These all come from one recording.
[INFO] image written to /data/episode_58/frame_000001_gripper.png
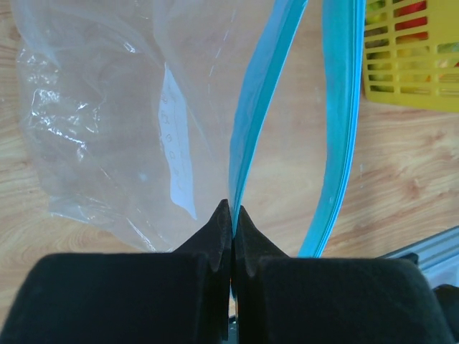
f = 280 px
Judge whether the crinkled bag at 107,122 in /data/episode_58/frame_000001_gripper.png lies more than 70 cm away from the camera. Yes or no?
no

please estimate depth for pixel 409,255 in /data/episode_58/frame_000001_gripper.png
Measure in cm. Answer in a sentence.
Relative to the camera, pixel 409,255 in /data/episode_58/frame_000001_gripper.png sits at a depth of 54 cm.

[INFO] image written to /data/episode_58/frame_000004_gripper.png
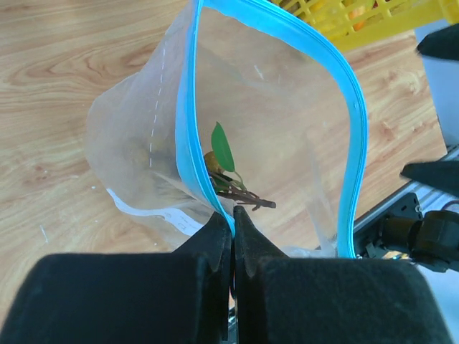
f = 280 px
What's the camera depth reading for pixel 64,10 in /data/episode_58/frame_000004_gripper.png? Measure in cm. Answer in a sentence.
In camera coordinates, pixel 64,10 in /data/episode_58/frame_000004_gripper.png has a depth of 31 cm.

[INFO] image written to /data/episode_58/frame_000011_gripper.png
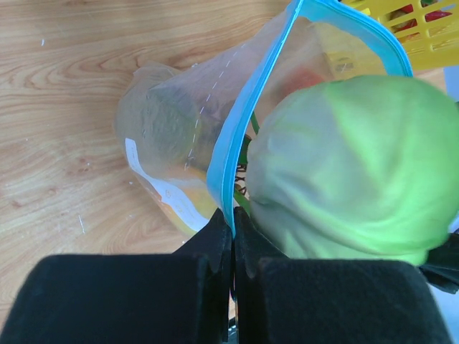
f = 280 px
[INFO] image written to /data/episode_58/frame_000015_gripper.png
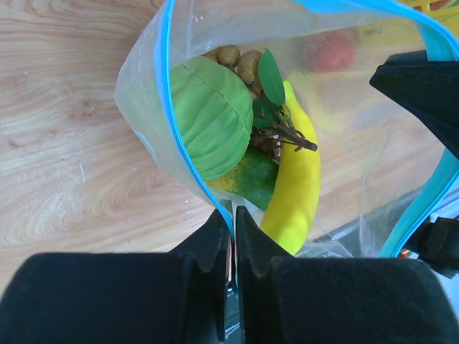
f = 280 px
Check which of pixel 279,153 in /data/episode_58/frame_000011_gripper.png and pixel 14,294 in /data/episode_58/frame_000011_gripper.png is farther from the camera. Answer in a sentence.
Depth comparison of pixel 279,153 in /data/episode_58/frame_000011_gripper.png and pixel 14,294 in /data/episode_58/frame_000011_gripper.png: the farther is pixel 14,294 in /data/episode_58/frame_000011_gripper.png.

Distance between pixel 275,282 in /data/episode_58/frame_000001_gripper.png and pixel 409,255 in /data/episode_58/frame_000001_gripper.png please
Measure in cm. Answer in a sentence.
The distance from pixel 275,282 in /data/episode_58/frame_000001_gripper.png to pixel 409,255 in /data/episode_58/frame_000001_gripper.png is 63 cm.

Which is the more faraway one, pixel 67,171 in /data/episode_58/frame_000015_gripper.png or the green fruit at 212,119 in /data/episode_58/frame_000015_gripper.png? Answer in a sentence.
Of pixel 67,171 in /data/episode_58/frame_000015_gripper.png and the green fruit at 212,119 in /data/episode_58/frame_000015_gripper.png, the one farther from the camera is pixel 67,171 in /data/episode_58/frame_000015_gripper.png.

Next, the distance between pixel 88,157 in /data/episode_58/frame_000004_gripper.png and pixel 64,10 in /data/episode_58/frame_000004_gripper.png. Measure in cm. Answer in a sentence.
Between pixel 88,157 in /data/episode_58/frame_000004_gripper.png and pixel 64,10 in /data/episode_58/frame_000004_gripper.png, the distance is 17 cm.

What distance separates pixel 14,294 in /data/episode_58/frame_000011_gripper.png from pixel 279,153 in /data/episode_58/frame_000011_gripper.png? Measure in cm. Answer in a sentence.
The real-world distance between pixel 14,294 in /data/episode_58/frame_000011_gripper.png and pixel 279,153 in /data/episode_58/frame_000011_gripper.png is approximately 34 cm.

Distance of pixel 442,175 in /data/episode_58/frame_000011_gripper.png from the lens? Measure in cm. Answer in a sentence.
The distance from the camera to pixel 442,175 in /data/episode_58/frame_000011_gripper.png is 9 cm.

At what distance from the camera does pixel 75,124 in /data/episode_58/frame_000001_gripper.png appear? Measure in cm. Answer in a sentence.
Along the camera's viewing axis, pixel 75,124 in /data/episode_58/frame_000001_gripper.png is 28 cm out.

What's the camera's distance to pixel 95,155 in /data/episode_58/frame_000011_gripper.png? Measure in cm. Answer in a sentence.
The range from the camera to pixel 95,155 in /data/episode_58/frame_000011_gripper.png is 32 cm.

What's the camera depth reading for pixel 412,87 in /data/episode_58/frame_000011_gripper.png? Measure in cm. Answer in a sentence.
The z-distance from the camera to pixel 412,87 in /data/episode_58/frame_000011_gripper.png is 10 cm.

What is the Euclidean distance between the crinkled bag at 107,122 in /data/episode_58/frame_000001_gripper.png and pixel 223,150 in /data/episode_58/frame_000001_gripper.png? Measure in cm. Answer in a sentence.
The crinkled bag at 107,122 in /data/episode_58/frame_000001_gripper.png and pixel 223,150 in /data/episode_58/frame_000001_gripper.png sit about 13 cm from each other.

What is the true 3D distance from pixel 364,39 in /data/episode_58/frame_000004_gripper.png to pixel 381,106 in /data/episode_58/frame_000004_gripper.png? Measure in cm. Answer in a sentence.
A string stretched from pixel 364,39 in /data/episode_58/frame_000004_gripper.png to pixel 381,106 in /data/episode_58/frame_000004_gripper.png would measure 24 cm.

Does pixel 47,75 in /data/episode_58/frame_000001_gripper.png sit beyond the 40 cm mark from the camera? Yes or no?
no

